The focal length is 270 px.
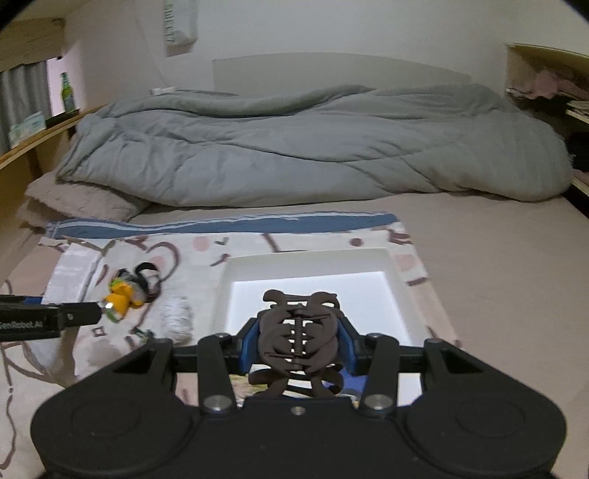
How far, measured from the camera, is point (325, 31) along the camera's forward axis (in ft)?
2.809

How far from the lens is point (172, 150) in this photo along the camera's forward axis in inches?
27.41

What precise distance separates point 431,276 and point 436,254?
7.2 centimetres

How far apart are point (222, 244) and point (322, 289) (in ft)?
0.720

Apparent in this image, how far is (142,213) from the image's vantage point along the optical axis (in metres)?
0.735

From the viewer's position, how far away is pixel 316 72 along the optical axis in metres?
0.962

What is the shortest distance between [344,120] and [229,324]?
0.665 metres

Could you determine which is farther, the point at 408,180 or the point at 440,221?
the point at 408,180

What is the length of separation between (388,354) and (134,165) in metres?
0.786

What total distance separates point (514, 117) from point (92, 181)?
1505mm

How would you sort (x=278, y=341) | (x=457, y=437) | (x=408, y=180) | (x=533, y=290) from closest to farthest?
1. (x=457, y=437)
2. (x=278, y=341)
3. (x=533, y=290)
4. (x=408, y=180)

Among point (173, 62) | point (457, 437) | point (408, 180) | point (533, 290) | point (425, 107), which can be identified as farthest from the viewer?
point (173, 62)

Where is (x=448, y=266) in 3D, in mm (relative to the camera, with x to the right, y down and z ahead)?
(294, 21, 491)

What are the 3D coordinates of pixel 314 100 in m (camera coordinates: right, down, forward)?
(0.050, -0.576, 0.899)

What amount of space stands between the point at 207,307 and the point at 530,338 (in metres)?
0.559

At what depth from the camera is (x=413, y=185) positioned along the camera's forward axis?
0.713 metres

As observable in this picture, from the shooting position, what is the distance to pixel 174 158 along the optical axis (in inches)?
26.91

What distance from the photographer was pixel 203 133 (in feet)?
2.465

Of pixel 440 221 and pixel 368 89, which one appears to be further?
pixel 368 89

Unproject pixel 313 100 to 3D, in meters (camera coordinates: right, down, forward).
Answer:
(0.046, -0.572, 0.898)

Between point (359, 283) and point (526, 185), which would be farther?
point (526, 185)

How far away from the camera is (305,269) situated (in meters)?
0.471

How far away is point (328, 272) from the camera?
0.475 m
